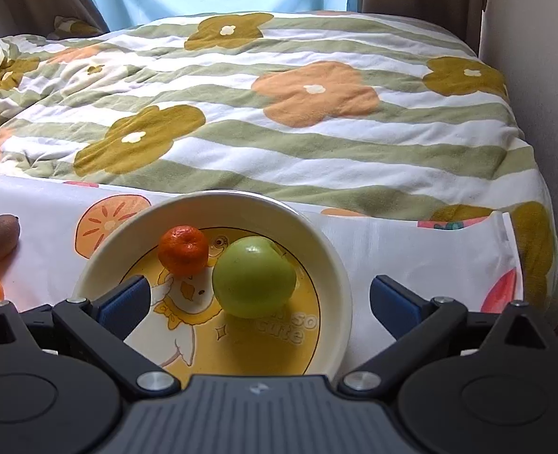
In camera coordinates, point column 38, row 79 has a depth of 91.8 centimetres.
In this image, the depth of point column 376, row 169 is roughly 57.6 centimetres.
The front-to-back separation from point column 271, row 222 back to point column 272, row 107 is 43.2 centimetres.
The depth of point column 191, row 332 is 24.0 centimetres.
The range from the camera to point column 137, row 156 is 63.9 centimetres.
